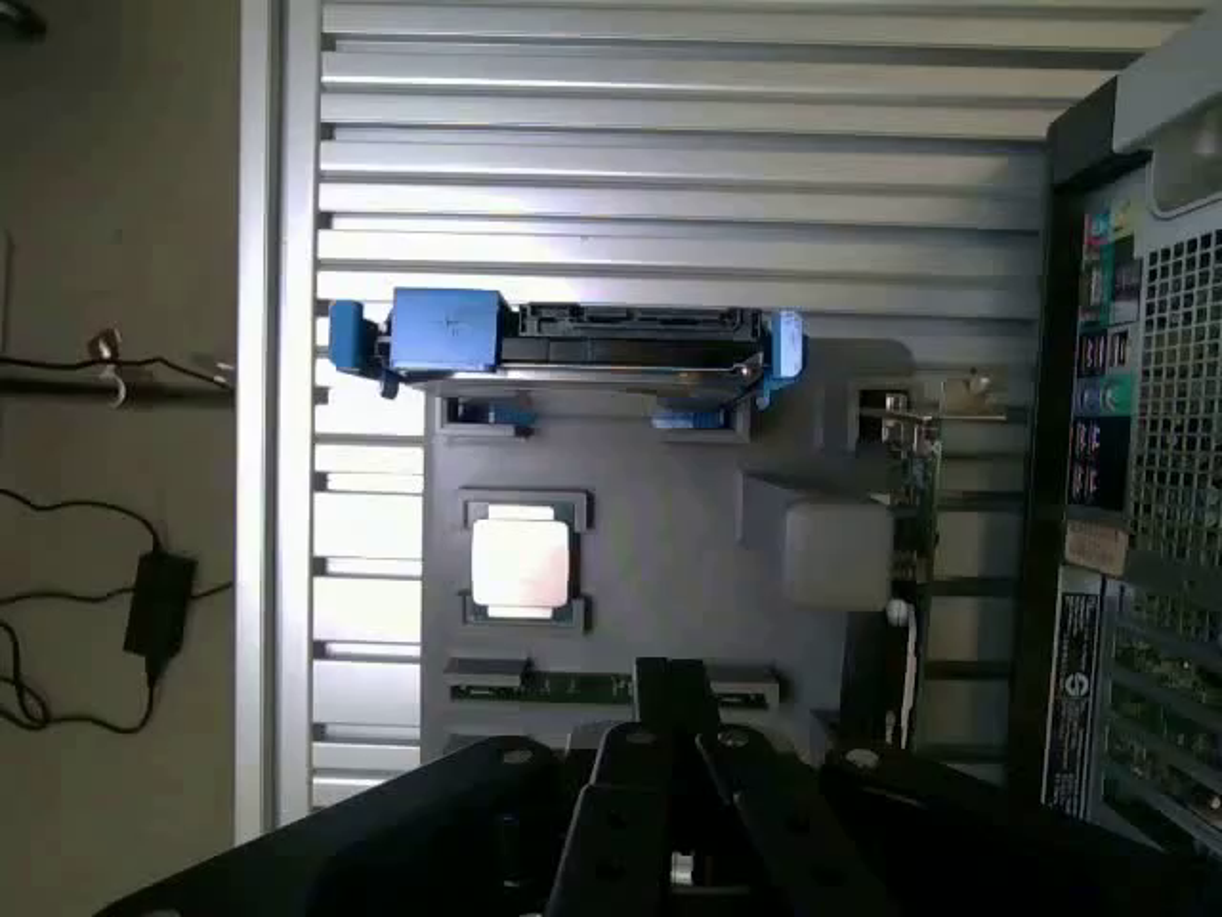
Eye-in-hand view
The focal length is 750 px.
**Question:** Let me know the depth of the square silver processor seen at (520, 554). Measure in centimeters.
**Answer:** 32.5 centimeters

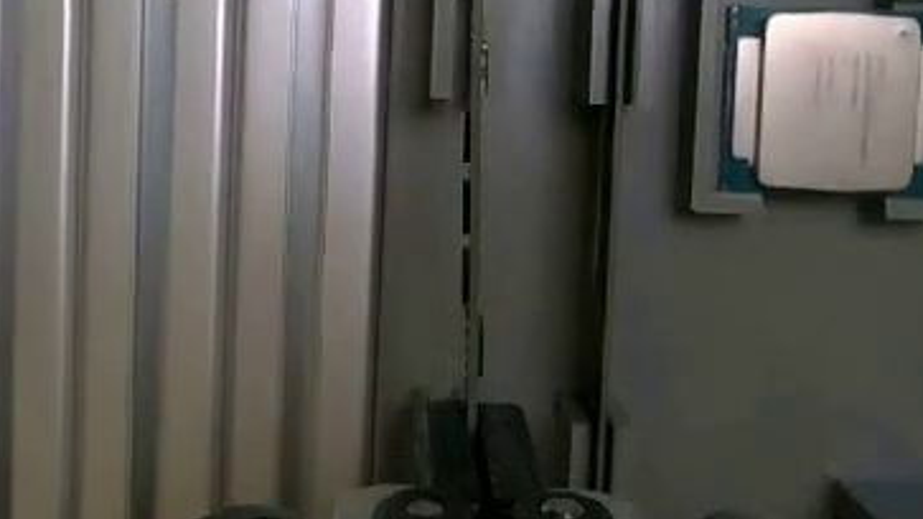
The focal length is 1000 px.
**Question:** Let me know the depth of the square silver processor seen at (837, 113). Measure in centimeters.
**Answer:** 23.6 centimeters

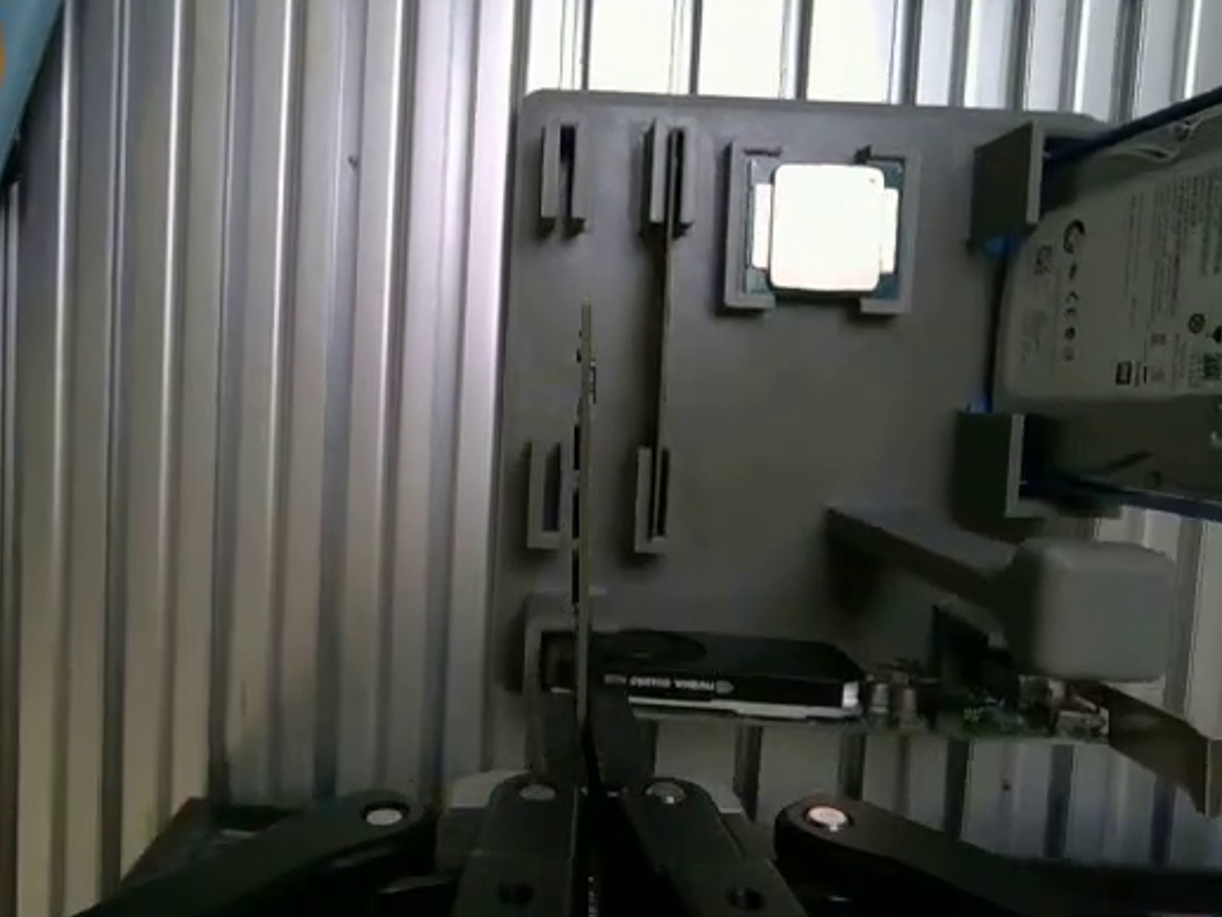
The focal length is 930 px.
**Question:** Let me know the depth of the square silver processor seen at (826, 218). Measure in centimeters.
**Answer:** 31.4 centimeters

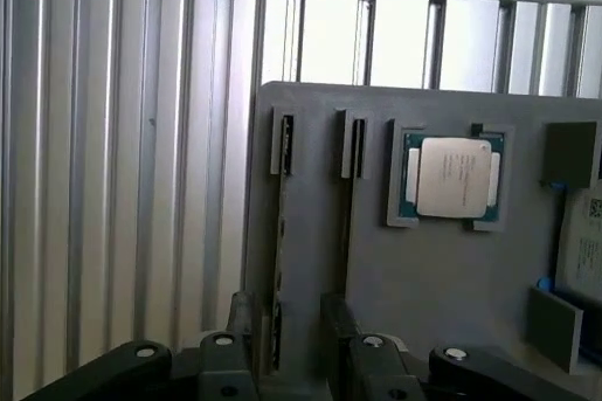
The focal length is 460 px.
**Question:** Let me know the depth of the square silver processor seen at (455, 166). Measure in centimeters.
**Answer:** 24.1 centimeters

